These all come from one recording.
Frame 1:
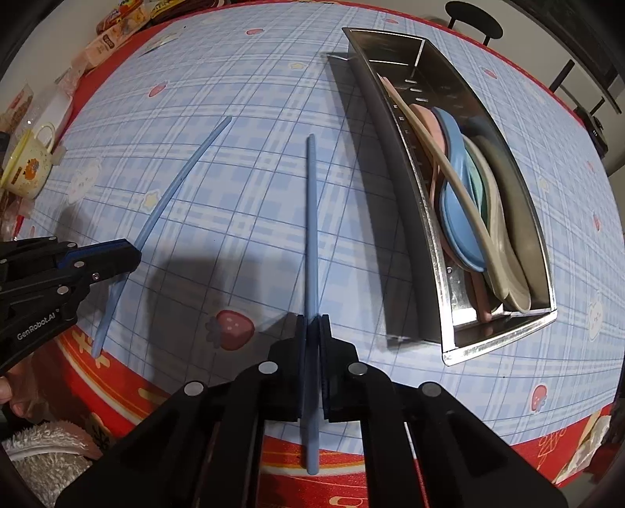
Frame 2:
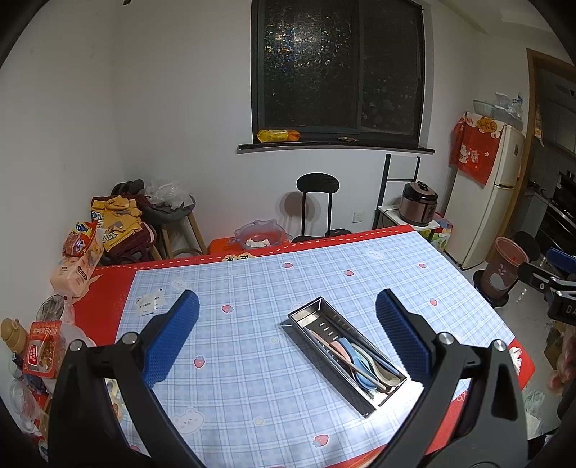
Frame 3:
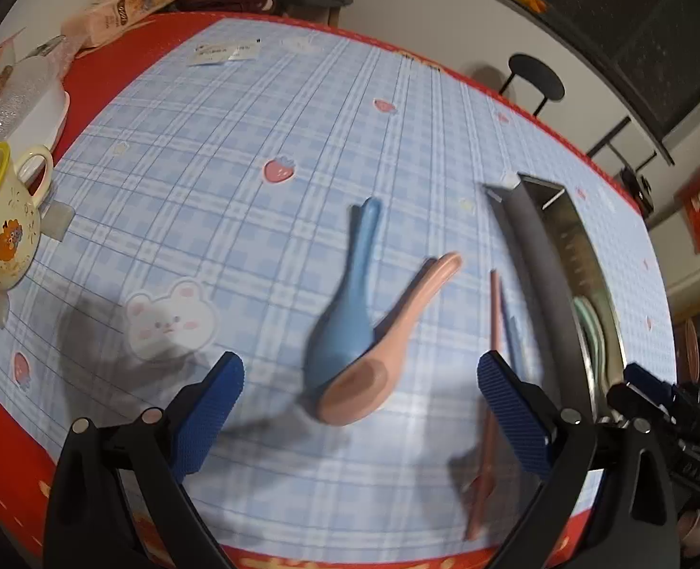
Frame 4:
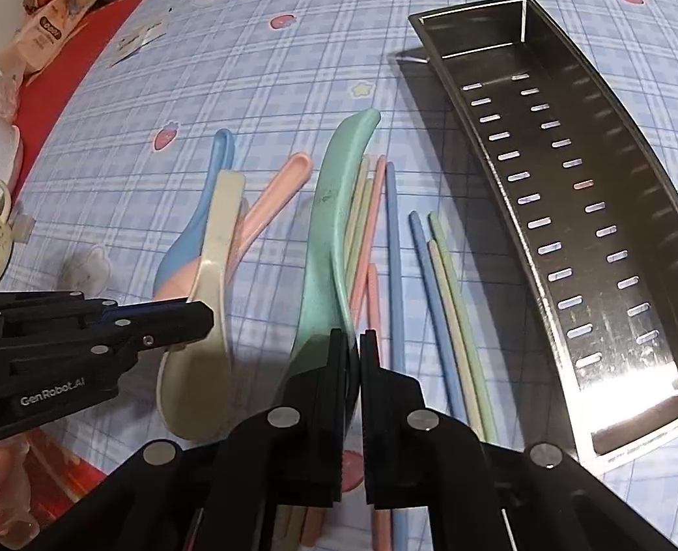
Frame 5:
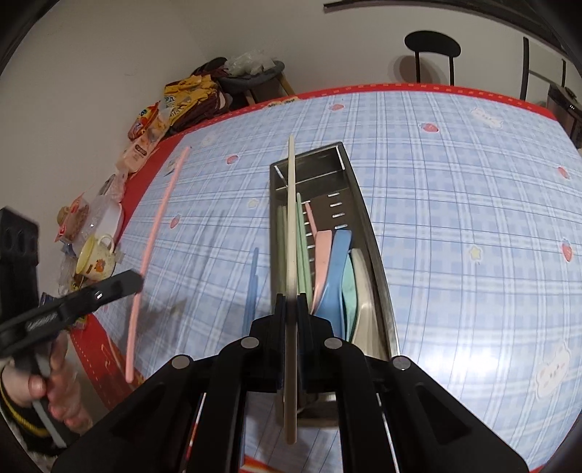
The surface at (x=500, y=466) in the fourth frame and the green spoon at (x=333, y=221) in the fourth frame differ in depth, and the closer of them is the surface at (x=500, y=466) in the fourth frame.
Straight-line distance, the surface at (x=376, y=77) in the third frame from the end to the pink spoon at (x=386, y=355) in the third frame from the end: 34.3 cm.
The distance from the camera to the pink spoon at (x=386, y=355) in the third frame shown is 16.4 cm.
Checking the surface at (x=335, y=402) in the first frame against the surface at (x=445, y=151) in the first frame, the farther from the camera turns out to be the surface at (x=445, y=151) in the first frame.
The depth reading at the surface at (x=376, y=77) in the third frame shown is 31.2 cm.
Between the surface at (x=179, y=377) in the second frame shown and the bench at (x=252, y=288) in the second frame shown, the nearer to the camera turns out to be the surface at (x=179, y=377) in the second frame shown.
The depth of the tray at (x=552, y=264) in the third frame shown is 21.8 cm.
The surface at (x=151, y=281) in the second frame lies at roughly 57.6 cm from the camera.
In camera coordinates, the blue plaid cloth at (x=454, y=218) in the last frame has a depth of 19.2 cm.
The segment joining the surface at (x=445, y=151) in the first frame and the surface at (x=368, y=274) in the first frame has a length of 10.0 cm.
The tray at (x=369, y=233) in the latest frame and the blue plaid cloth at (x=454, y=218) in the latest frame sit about 11.1 cm from each other.
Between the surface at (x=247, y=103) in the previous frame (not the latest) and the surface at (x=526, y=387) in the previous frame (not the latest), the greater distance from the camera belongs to the surface at (x=247, y=103) in the previous frame (not the latest).
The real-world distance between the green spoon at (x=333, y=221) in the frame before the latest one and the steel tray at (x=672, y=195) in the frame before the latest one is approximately 16.7 cm.
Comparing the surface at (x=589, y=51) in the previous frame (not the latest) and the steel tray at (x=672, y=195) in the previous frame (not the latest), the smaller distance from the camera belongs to the steel tray at (x=672, y=195) in the previous frame (not the latest).
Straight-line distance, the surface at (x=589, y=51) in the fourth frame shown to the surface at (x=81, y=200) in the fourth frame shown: 46.1 cm.
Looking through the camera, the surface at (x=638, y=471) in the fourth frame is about 14.1 cm away.
